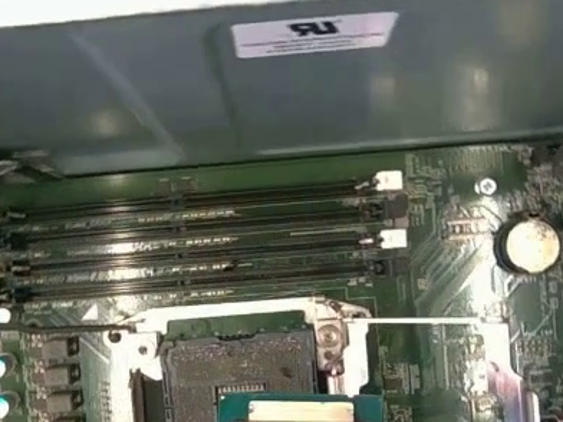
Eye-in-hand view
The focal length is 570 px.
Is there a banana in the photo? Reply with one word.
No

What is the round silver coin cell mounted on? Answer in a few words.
The green circuit board

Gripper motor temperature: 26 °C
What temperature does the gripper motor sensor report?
The gripper motor temperature is 26 °C.

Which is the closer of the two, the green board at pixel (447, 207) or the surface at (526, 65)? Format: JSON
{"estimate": "surface at (526, 65)"}

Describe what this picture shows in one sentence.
A close view of a computer motherboard inside a grey metal case, with empty memory slots, a processor socket and a round coin cell.

